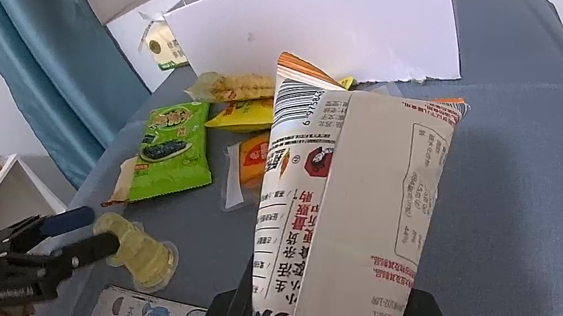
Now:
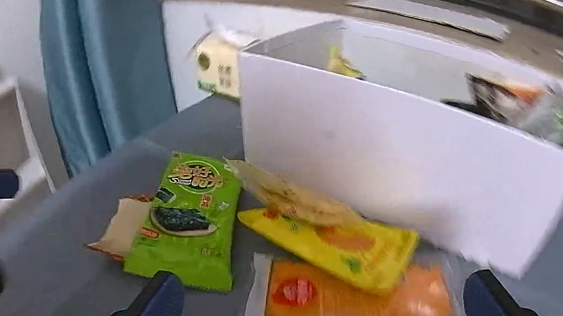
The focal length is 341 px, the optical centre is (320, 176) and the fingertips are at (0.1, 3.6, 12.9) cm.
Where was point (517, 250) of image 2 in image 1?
[441, 54]
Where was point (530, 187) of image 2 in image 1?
out of view
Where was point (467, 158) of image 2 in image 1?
out of view
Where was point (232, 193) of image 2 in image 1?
[200, 117]
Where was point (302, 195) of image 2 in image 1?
[232, 78]
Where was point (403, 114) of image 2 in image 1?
out of view
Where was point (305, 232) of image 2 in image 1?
[253, 108]
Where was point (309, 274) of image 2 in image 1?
[267, 137]
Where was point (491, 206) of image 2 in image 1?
[394, 25]
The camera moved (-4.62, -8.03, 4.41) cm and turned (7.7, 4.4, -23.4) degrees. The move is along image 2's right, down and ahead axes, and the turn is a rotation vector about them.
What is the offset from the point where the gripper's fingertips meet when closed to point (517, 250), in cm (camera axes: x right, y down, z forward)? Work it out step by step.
In image 1: (441, 54)
Lens distortion: too large to triangulate
Estimated depth ≈ 22.8 cm
Right of the camera ≈ 15.3 cm
Down from the camera ≈ 5.7 cm
Offset = (right, down, depth) - fingertips = (15.3, 5.7, 22.8) - (0.1, 3.6, 12.9) = (15.2, 2.1, 9.9) cm
Between the fingers? no
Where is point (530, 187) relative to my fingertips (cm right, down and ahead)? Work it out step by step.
In image 1: out of view, so can't triangulate
Estimated depth ≈ 19.8 cm
Right of the camera ≈ 14.2 cm
Down from the camera ≈ 0.7 cm
Offset = (right, down, depth) - fingertips = (14.2, 0.7, 19.8) - (0.1, 3.6, 12.9) = (14.1, -2.9, 6.9) cm
Between the fingers? no
